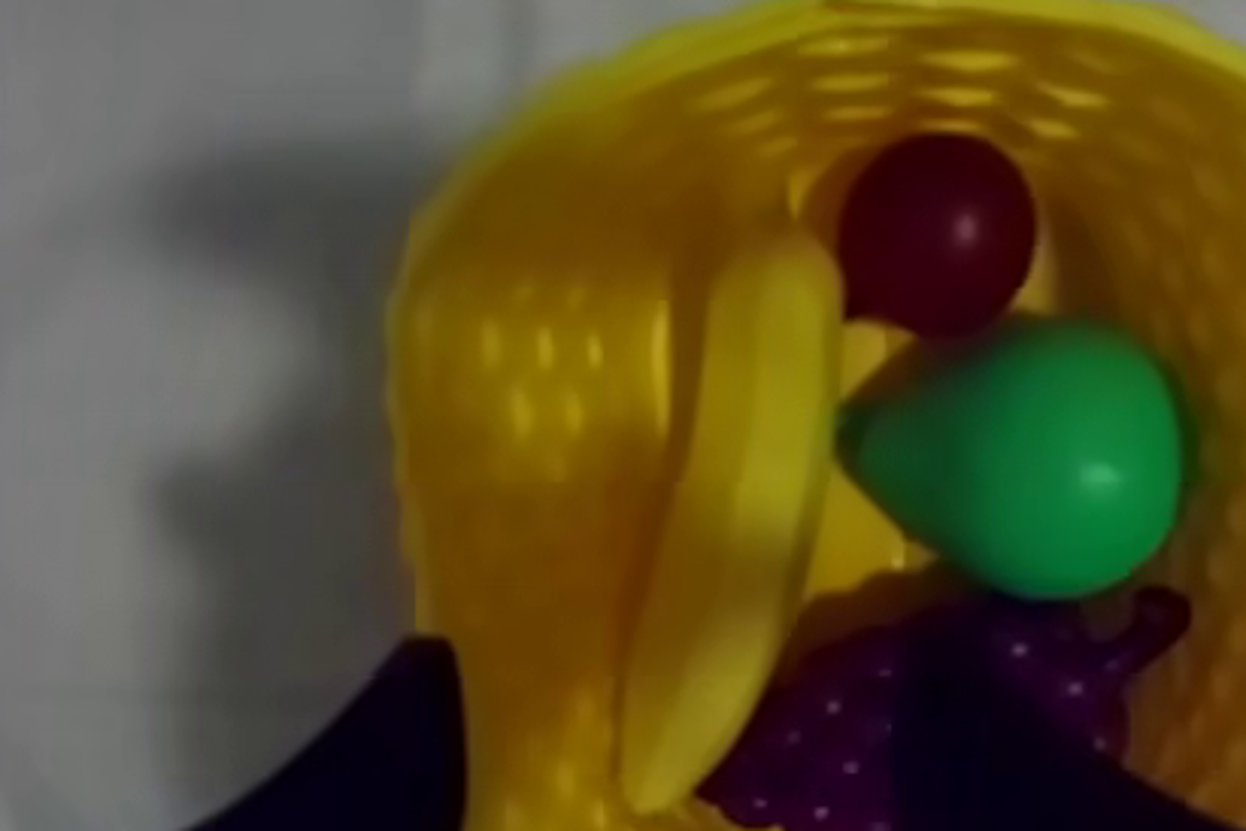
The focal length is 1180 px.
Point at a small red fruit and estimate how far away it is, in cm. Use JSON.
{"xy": [935, 228], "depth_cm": 27.8}
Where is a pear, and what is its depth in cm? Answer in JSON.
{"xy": [1032, 456], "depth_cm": 25.5}
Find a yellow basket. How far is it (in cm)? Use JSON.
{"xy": [513, 404], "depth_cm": 26.3}
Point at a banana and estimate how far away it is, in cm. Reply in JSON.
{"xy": [732, 514], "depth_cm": 26.6}
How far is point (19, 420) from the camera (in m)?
0.386
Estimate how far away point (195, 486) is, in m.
0.370
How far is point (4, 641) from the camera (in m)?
0.387
